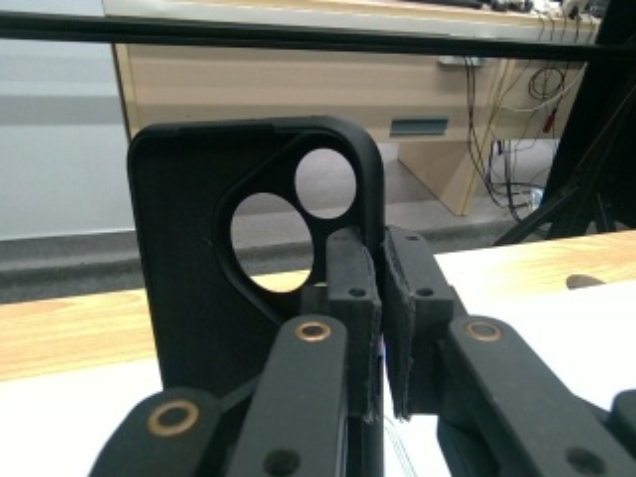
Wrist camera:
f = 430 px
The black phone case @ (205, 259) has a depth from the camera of 15.7 cm.
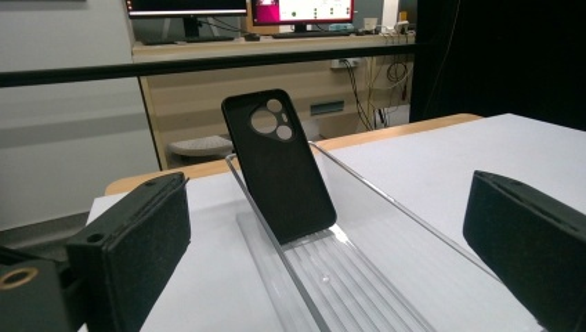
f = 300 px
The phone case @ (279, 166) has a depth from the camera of 31.5 cm.
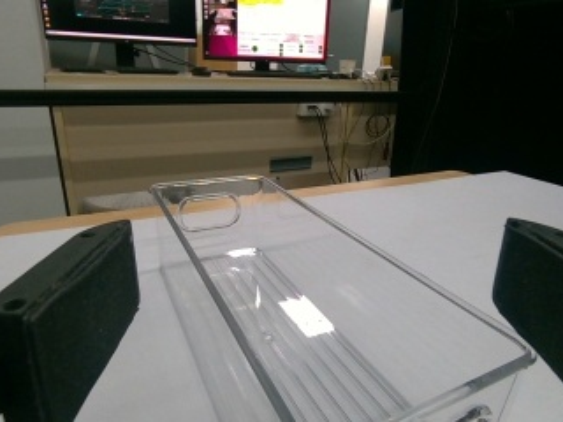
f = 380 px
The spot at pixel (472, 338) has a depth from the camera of 16.5 cm.
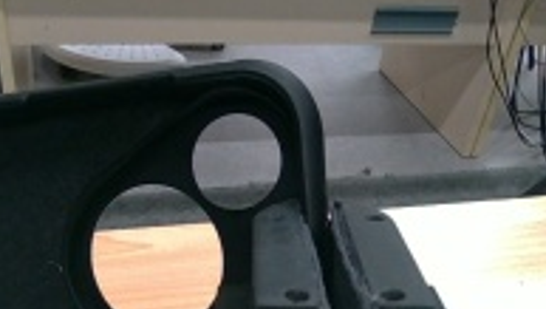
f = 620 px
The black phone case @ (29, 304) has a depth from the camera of 15.1 cm.
